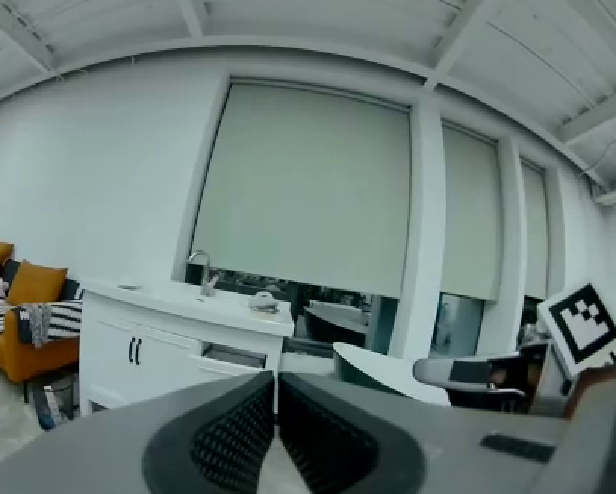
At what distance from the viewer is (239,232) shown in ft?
5.187

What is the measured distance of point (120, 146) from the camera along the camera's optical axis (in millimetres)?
1370

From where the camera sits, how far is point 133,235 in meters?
1.298

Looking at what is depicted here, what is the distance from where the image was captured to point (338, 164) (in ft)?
5.724

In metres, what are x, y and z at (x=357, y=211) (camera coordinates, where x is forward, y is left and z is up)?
(1.714, -0.375, 0.267)

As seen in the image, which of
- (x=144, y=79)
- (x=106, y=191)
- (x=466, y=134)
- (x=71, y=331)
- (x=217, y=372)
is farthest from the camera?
(x=466, y=134)

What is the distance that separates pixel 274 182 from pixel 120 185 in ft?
3.842

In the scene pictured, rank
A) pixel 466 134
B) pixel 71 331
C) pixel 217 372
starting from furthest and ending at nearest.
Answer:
pixel 466 134 > pixel 71 331 > pixel 217 372

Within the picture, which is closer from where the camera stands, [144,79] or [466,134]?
[144,79]

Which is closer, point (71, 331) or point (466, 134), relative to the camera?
point (71, 331)

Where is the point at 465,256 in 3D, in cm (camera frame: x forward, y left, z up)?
(179.9, -134.3, -6.9)

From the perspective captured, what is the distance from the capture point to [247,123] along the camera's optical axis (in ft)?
5.580

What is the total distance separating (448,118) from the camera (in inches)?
76.69

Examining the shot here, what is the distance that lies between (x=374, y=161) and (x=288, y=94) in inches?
36.44

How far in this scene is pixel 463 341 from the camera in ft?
6.350

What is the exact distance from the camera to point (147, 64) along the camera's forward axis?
1.506 m

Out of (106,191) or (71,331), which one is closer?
(71,331)

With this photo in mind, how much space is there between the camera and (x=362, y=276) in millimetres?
1656

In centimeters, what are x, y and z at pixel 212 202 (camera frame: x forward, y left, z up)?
(158.3, 69.7, 34.0)

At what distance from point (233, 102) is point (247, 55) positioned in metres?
0.447

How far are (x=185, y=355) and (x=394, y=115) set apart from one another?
234.4 cm

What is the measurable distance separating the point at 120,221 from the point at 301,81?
1.867 m

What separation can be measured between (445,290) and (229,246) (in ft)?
5.639
